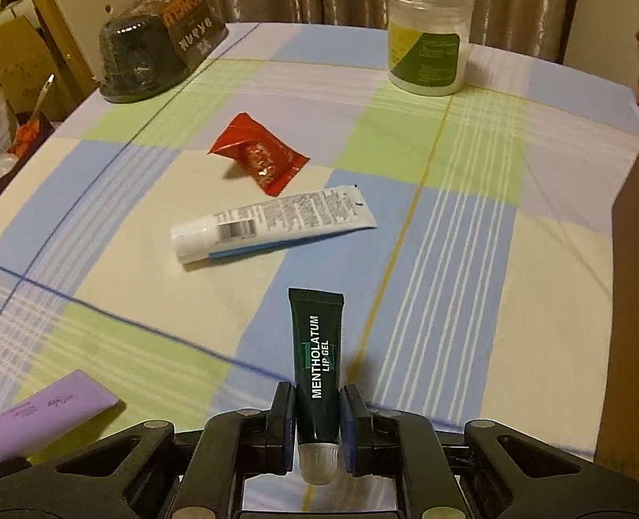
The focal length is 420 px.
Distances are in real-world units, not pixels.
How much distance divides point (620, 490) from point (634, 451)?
13.5 cm

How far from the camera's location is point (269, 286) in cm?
27.2

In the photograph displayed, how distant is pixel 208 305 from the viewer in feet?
0.874

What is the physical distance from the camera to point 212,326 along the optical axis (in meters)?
0.257

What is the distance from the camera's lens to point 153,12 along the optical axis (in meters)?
0.399

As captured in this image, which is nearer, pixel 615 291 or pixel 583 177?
pixel 615 291

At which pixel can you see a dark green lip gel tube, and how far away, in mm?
[318,360], 127 mm

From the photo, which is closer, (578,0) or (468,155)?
(468,155)

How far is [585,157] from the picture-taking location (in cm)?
32.5

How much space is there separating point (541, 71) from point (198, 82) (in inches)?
15.65

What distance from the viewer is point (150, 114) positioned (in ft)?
1.363

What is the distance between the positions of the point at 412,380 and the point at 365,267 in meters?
0.081

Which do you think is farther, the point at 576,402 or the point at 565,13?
the point at 565,13

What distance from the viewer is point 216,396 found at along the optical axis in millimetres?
229

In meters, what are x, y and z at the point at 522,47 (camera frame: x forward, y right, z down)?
(1.146, 0.650, -0.698)

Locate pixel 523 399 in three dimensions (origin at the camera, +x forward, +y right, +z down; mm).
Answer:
(210, 114, 76)

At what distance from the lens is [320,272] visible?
27.4cm

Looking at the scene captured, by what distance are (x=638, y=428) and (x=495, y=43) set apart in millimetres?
1367

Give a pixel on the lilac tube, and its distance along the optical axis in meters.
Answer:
(35, 420), 0.179 meters
